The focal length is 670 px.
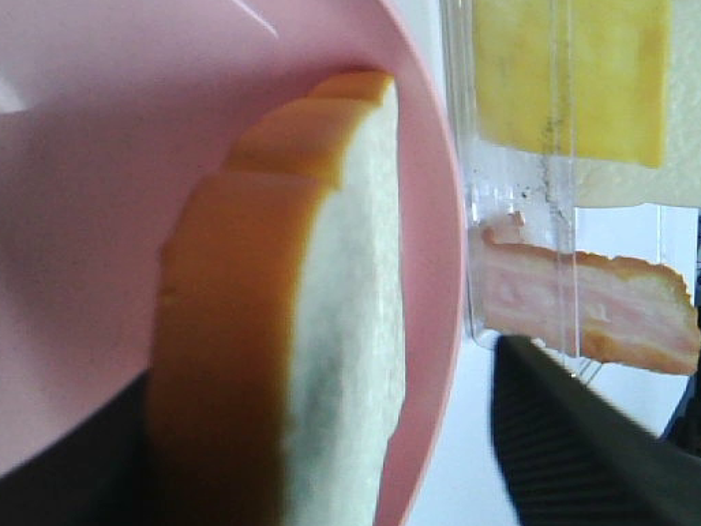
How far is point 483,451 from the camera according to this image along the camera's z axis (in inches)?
13.35

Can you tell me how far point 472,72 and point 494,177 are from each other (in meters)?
0.04

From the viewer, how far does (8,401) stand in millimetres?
145

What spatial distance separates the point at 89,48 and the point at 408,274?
12.6 centimetres

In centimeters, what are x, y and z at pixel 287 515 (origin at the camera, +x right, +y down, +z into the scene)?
(-0.7, 2.9, 8.0)

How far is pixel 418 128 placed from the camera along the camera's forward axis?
20.4 cm

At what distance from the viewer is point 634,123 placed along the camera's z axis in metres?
0.22

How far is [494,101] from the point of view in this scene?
25.8 centimetres

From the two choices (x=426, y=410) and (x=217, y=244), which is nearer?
(x=217, y=244)

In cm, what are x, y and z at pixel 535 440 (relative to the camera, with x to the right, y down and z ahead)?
(2.7, 2.6, 10.1)

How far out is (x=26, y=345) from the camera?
14.6 centimetres

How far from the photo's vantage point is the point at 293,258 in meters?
0.08

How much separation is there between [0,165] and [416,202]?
0.409 ft

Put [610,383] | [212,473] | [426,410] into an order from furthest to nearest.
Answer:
[610,383]
[426,410]
[212,473]

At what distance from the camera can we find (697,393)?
14.544ft

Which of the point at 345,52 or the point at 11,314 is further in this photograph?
the point at 345,52

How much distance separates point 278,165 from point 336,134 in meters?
0.01

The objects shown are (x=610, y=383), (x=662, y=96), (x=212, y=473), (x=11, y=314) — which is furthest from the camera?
(x=610, y=383)

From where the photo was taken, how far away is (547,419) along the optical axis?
0.10m

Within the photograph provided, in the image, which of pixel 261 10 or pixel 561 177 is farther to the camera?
pixel 561 177

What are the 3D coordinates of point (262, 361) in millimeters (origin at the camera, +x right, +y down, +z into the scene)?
(-10, 11, 77)

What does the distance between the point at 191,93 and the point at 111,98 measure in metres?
0.02

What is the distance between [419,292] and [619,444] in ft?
0.48
